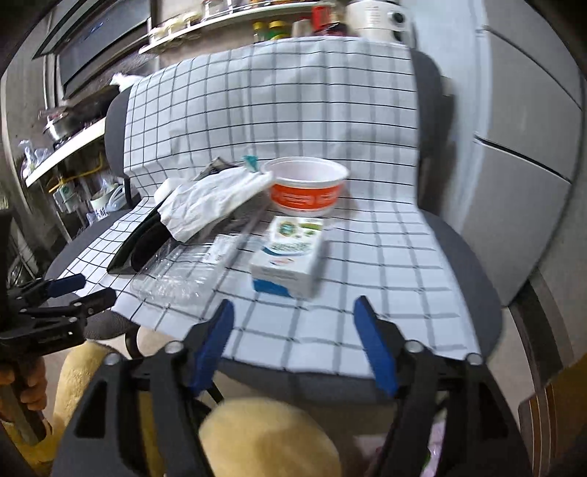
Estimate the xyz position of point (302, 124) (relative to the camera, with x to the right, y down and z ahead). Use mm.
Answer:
(19, -233, 385)

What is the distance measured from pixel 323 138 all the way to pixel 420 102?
0.213 m

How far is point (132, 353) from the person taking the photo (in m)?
0.231

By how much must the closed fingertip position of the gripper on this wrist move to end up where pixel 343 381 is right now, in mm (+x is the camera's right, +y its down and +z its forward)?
(42, 77, 35)

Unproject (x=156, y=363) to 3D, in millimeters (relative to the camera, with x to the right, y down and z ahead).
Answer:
(-48, 41, 62)

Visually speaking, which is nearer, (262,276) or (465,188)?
(262,276)

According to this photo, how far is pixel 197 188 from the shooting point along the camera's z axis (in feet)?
0.987

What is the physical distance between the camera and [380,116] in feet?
1.149

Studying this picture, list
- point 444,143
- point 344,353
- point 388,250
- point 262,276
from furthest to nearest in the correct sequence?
point 444,143 > point 388,250 > point 262,276 > point 344,353

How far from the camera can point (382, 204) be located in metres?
0.409

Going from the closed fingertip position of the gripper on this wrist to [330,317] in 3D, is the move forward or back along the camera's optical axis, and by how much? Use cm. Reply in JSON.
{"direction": "forward", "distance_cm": 8.6}

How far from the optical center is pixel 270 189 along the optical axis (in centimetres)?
35.1

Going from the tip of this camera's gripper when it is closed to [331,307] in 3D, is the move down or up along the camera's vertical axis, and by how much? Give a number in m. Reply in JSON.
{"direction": "down", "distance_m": 0.025}

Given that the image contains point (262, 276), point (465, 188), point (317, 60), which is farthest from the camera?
point (465, 188)

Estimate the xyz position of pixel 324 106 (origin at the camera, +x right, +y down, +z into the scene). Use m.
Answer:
(0.059, -0.264, 0.362)

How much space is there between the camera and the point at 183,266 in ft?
0.919

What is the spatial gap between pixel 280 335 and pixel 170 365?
149mm

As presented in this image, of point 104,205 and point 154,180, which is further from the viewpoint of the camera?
point 104,205

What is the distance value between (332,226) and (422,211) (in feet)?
0.620

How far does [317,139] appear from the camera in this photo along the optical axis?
39.6 cm

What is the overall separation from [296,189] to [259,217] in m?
0.070

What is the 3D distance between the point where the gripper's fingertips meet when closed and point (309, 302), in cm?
10.6

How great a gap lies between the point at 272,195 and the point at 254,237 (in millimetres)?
77

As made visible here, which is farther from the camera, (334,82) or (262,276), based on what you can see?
(334,82)

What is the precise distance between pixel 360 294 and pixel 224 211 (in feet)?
0.667

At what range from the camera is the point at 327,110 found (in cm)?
36.5

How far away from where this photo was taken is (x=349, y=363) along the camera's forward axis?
0.174 m
